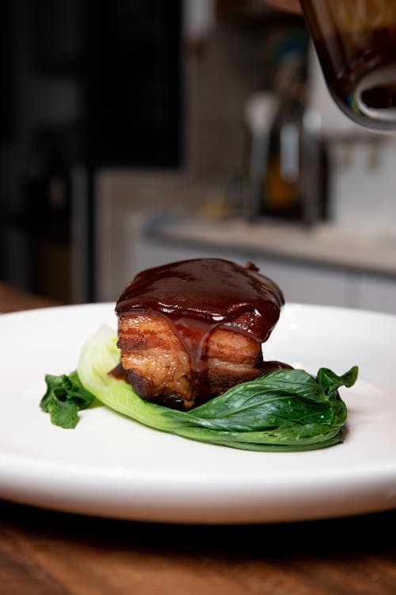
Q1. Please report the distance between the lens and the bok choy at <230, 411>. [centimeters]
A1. approximately 50.2 centimeters

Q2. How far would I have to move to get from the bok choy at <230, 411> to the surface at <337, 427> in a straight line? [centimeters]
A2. approximately 4.5 centimeters

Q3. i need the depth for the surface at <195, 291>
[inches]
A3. approximately 20.5 inches

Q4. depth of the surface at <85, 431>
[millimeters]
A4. approximately 502 millimeters

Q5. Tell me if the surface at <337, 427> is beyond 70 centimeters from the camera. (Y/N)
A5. N

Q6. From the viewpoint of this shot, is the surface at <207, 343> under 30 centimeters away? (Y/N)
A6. N

